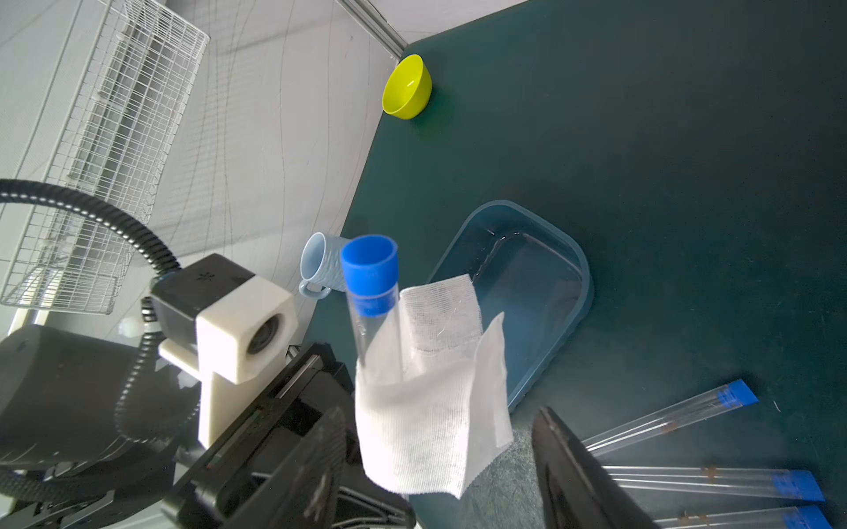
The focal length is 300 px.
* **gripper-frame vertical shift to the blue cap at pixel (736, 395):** down by 101 millimetres
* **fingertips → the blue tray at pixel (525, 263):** 300 millimetres
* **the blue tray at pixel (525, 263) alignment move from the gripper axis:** right by 113 millimetres; down by 81 millimetres
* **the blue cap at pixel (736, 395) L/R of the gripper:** right
